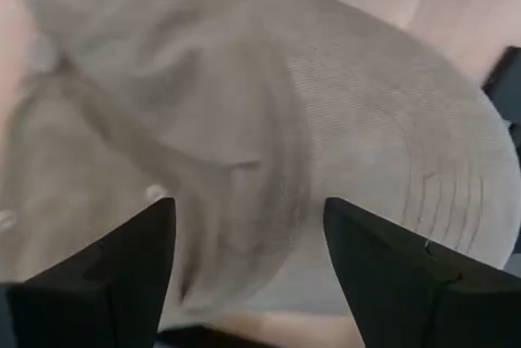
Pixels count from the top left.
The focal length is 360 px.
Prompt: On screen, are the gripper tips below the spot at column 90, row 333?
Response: No.

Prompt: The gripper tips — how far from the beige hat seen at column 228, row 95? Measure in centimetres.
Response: Distance from the fingertips to the beige hat seen at column 228, row 95: 4.7 centimetres.

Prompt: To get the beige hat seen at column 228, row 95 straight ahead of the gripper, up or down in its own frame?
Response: It's up.

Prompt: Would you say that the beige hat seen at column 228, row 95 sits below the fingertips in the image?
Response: No.

